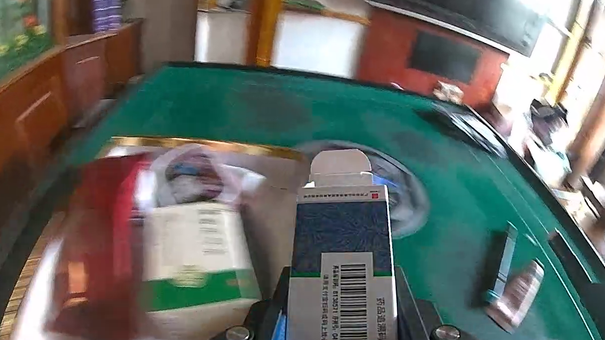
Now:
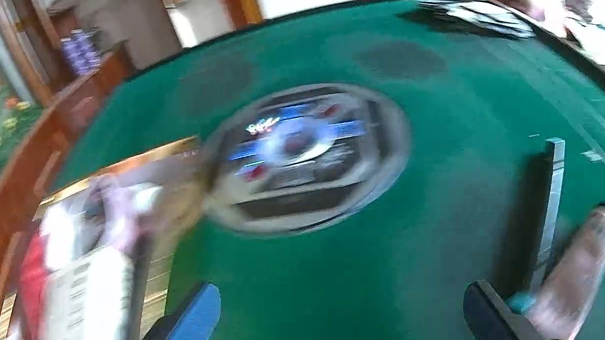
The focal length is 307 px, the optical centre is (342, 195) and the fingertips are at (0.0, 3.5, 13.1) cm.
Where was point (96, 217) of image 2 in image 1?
[197, 177]
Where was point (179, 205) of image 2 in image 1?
[275, 197]
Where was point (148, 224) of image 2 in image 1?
[247, 200]
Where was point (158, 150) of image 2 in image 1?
[249, 146]
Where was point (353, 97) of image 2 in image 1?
[392, 165]
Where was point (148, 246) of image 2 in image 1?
[247, 216]
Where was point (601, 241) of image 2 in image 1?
[533, 276]
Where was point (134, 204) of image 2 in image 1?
[242, 182]
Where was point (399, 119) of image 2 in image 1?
[422, 190]
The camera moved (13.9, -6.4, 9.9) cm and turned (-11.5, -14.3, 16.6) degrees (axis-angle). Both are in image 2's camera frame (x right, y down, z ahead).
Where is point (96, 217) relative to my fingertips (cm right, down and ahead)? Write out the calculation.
Match in image 1: (197, 177)
Lens distortion: too large to triangulate
Depth ≈ 20.4 cm
Right of the camera ≈ -21.5 cm
Down from the camera ≈ 1.9 cm
From the fingertips = (right, down, depth) - fingertips = (-21.5, 1.9, 20.4) - (0.0, 3.5, 13.1) = (-21.5, -1.6, 7.3) cm
Between the fingers? no
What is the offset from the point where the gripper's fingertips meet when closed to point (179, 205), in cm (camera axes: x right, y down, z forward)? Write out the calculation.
Match in image 1: (275, 197)
Lens distortion: too large to triangulate
Depth ≈ 22.5 cm
Right of the camera ≈ -13.3 cm
Down from the camera ≈ 0.8 cm
From the fingertips = (right, down, depth) - fingertips = (-13.3, 0.8, 22.5) - (0.0, 3.5, 13.1) = (-13.3, -2.7, 9.4) cm
Between the fingers? no
